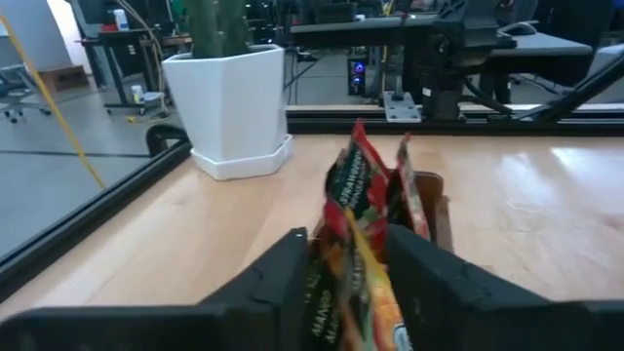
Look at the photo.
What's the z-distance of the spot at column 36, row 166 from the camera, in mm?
2633
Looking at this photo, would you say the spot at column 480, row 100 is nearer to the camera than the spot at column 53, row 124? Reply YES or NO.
YES
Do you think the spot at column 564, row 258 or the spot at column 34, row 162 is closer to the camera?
spot at column 564, row 258
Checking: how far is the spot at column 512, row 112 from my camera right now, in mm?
474
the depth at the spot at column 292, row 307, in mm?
74
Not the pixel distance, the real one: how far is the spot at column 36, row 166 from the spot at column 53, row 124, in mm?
1495
